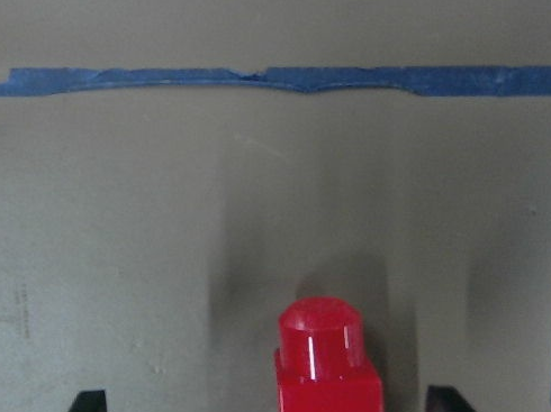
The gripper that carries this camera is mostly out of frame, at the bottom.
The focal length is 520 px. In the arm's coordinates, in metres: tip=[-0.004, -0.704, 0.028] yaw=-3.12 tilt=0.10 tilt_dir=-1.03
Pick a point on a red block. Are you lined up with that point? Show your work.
Red block: at (328, 381)
Spot straight below the gripper: (262, 369)
Error right in the image ~ 0.020 m
Error up in the image ~ 0.007 m, after correcting for the viewing angle (in raw pixels, the point is below the landing spot)
Image right, in the arm's axes = (cos(yaw), sin(yaw)) = (cos(-3.12), sin(-3.12)) = (-1.000, -0.022)
Image up, in the arm's axes = (-sin(yaw), cos(yaw)) = (0.022, -1.000)
Move = error right * image right + error up * image up = 0.020 * (-1.000, -0.022) + 0.007 * (0.022, -1.000) = (-0.020, -0.007) m
Goal = tip + move = (-0.004, -0.704) + (-0.020, -0.007) = (-0.024, -0.711) m
Length of the move = sqrt((-0.020)**2 + (-0.007)**2) = 0.021 m
Lined up (within 0.02 m)? 0.021 >= 0.02, so no
